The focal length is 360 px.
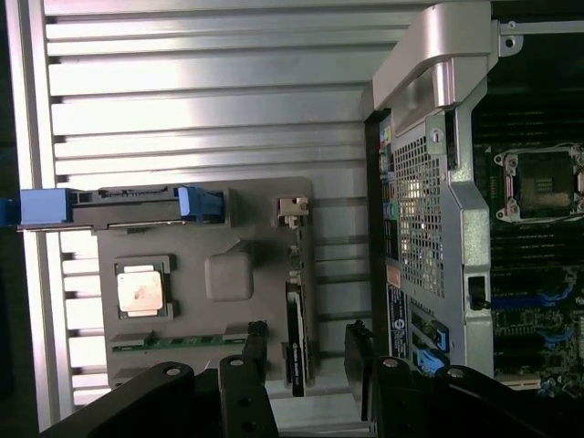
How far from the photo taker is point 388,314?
1.184 feet

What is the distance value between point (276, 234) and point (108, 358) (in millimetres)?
212

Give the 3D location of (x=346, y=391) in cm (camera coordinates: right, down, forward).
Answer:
(5.8, 17.8, 37.9)

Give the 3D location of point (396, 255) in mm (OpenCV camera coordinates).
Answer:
(96, 29, 326)

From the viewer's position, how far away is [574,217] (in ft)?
1.177

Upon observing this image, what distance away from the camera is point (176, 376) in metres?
0.094

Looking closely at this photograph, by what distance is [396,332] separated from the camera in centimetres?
36.1

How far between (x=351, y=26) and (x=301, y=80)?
7.6 cm

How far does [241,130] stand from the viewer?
36.9 cm

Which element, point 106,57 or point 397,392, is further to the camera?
point 106,57

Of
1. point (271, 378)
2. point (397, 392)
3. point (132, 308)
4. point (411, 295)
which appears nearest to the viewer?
point (397, 392)

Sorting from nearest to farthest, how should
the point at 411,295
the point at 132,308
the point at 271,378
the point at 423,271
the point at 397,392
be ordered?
1. the point at 397,392
2. the point at 423,271
3. the point at 411,295
4. the point at 132,308
5. the point at 271,378

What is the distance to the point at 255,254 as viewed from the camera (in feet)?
1.204

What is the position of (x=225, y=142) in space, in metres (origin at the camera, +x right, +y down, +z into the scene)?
(-0.067, -0.083, 0.369)

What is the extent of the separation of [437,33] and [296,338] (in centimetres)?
23.5

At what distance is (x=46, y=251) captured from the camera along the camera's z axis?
366mm

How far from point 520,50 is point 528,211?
0.666 ft

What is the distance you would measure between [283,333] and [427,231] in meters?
0.189

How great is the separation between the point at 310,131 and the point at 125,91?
0.638 ft

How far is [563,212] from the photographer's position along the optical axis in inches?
14.13

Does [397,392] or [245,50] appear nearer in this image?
[397,392]

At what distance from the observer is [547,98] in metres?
0.354

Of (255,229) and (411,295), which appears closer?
(411,295)
